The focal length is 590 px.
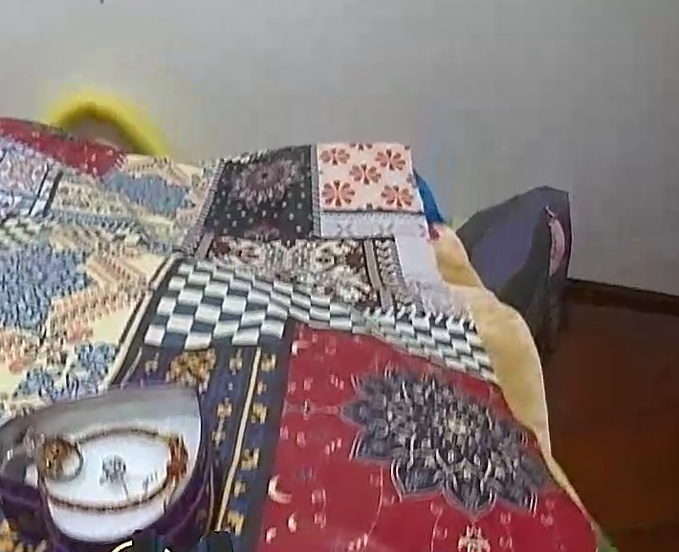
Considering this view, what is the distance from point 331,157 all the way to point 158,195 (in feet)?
0.776

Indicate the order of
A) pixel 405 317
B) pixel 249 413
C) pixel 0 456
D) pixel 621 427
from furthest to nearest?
pixel 621 427 → pixel 405 317 → pixel 249 413 → pixel 0 456

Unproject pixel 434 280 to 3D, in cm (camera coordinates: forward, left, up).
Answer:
(63.4, -10.3, -0.2)

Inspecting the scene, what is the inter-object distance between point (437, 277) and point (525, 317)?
33.72 inches

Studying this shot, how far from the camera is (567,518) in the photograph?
249mm

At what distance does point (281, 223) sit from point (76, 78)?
964mm

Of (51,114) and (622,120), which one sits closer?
(51,114)

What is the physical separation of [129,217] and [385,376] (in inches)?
15.69

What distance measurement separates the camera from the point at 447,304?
523 mm

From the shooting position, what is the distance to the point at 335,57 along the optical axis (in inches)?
55.74

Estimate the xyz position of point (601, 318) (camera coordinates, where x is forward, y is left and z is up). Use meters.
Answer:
(1.787, -0.857, -0.090)

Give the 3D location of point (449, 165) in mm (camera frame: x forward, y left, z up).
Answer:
(1576, -308, 301)

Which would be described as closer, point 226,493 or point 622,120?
point 226,493

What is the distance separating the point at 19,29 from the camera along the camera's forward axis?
126.1 cm

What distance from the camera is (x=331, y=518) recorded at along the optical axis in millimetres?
229

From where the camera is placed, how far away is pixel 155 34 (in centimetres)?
133.2

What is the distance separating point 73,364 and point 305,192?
0.476 m

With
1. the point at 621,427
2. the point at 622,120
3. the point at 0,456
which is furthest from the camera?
the point at 622,120

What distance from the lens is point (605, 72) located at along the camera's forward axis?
148.1 cm

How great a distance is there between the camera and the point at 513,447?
11.92 inches

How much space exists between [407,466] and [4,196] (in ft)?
1.860

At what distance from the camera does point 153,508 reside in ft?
0.661

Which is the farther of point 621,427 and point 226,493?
point 621,427
